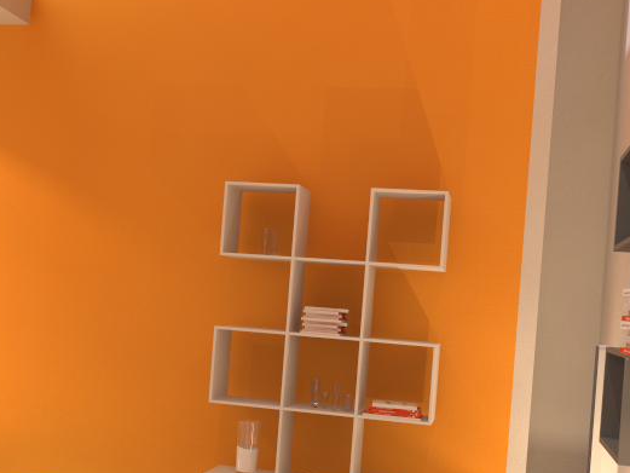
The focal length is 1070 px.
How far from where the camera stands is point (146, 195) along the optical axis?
6.30m

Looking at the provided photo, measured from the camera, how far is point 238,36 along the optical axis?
6274 mm

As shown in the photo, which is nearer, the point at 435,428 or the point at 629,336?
the point at 629,336

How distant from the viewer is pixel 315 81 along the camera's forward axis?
20.3 feet

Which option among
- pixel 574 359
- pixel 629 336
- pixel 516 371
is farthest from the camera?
pixel 574 359

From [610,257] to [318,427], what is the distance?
181 cm

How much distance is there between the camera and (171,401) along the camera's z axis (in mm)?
6182

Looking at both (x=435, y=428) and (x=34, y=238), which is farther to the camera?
(x=34, y=238)

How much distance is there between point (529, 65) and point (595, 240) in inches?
43.4

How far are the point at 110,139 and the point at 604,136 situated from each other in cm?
286

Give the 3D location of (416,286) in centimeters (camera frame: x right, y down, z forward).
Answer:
(55, 28, 600)

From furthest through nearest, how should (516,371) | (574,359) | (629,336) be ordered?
(574,359), (516,371), (629,336)

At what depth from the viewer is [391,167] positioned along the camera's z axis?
607cm

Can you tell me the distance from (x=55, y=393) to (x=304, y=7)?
270cm

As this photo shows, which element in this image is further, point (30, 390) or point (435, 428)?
point (30, 390)

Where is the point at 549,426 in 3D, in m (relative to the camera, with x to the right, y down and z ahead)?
(1.34, 1.10, 6.32)

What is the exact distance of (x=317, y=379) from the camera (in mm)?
5824

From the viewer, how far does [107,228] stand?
6324 millimetres

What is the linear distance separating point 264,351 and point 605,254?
202 cm

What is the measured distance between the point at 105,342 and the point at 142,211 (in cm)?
81

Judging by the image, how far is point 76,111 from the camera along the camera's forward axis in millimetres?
6407

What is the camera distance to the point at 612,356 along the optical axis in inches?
120

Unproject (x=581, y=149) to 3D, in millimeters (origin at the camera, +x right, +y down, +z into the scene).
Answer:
(1514, -493, 6407)
